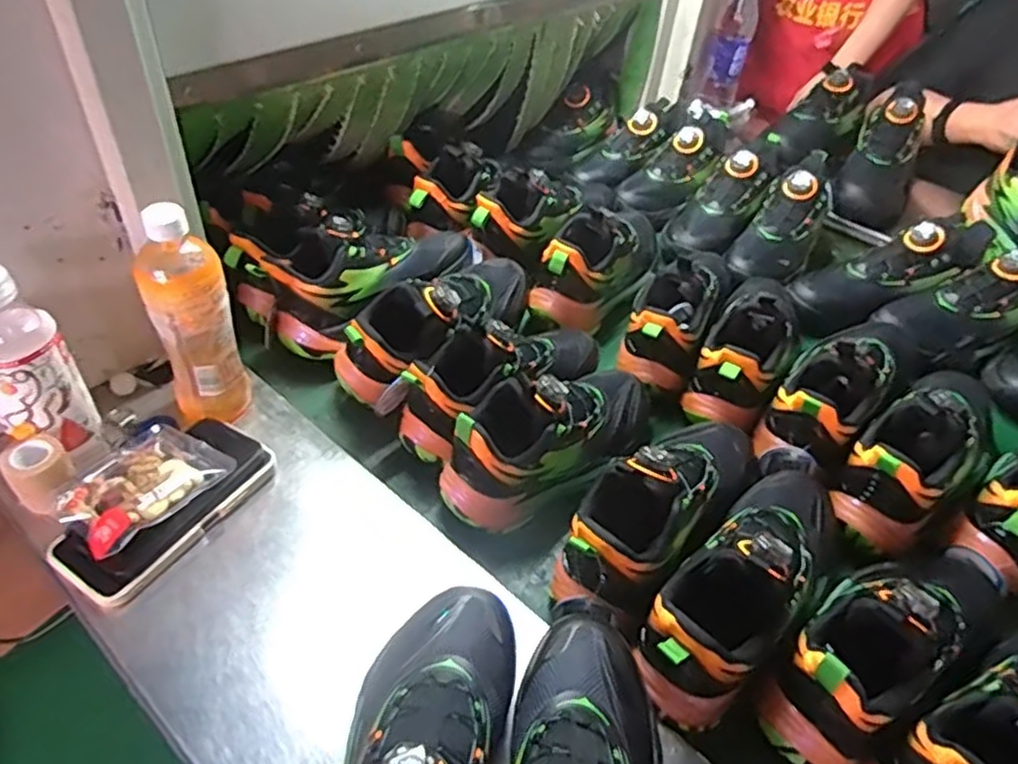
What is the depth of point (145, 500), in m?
0.550
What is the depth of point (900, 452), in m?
0.610
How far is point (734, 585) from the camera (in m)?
0.492
